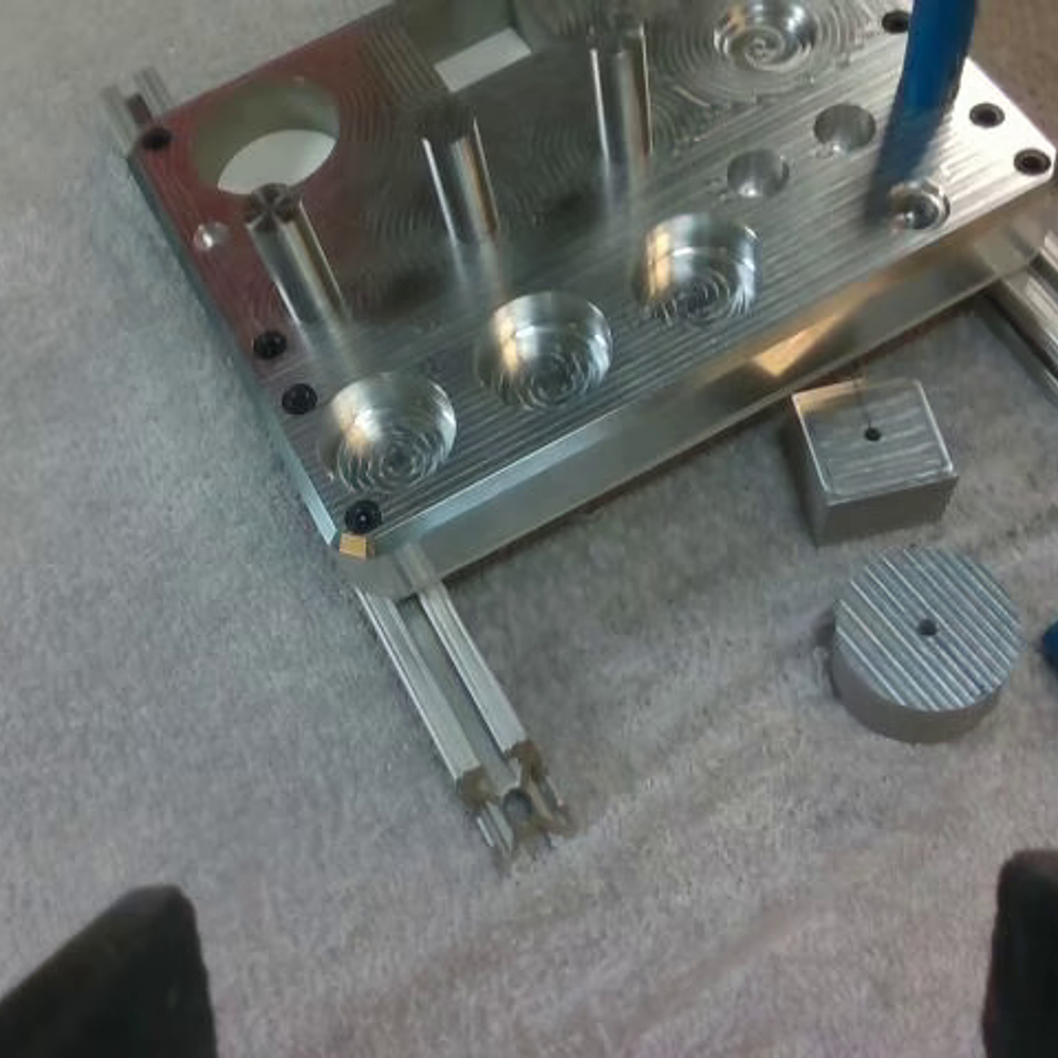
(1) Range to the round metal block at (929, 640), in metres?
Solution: 0.371 m
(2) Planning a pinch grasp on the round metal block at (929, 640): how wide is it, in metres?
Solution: 0.050 m
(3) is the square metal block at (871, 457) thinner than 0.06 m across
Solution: yes
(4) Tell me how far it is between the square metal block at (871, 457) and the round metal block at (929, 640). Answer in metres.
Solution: 0.059 m
